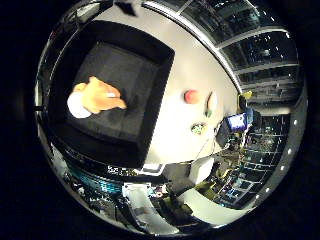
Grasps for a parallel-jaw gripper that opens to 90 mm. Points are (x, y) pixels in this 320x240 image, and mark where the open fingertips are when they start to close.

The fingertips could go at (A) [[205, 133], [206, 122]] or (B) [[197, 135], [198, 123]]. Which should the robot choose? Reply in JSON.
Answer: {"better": "B", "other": "slips"}

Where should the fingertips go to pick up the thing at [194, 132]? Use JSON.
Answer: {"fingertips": [[199, 135], [200, 124]]}

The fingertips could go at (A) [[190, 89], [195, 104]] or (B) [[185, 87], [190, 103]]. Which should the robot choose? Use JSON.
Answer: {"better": "A", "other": "slips"}

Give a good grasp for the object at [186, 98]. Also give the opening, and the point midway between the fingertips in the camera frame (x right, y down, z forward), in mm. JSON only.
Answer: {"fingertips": [[191, 88], [193, 105]], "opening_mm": 90, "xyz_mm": [127, -16, 400]}

